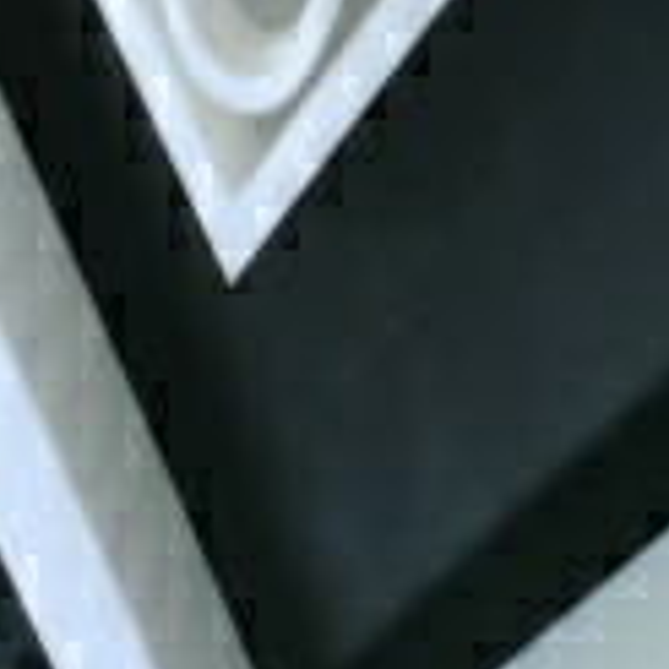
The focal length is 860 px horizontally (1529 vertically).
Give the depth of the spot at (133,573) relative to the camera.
18.3 centimeters
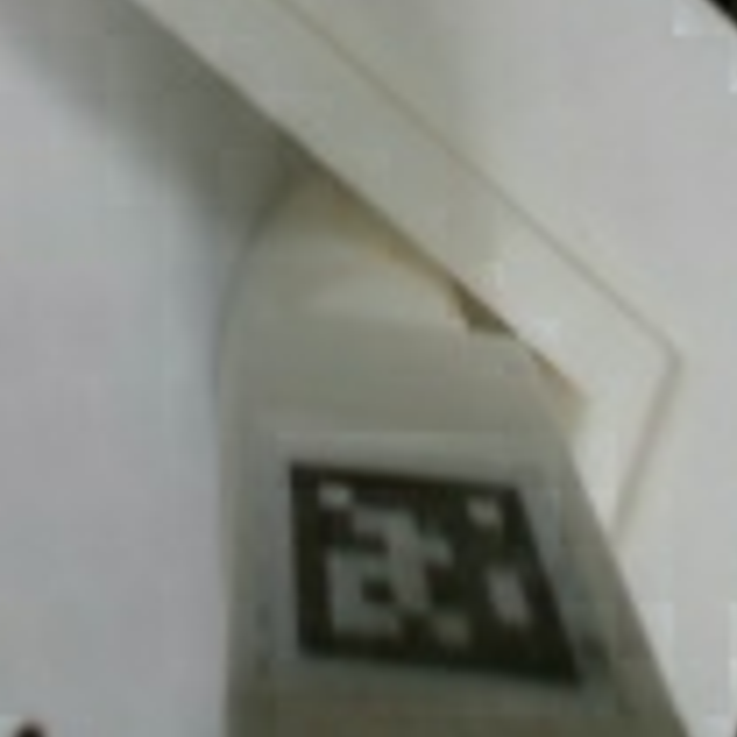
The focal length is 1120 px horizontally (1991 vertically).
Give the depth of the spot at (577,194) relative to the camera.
11.9 centimeters
